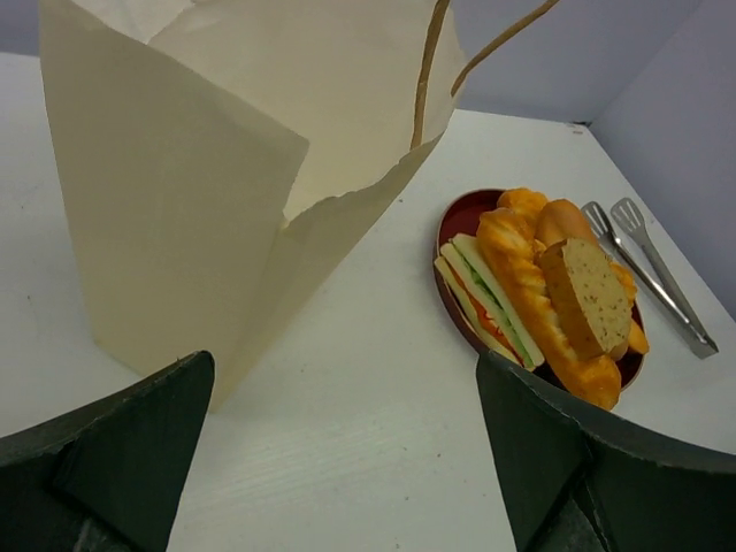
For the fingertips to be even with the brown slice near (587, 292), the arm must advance 18.2 cm.
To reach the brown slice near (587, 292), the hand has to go right.
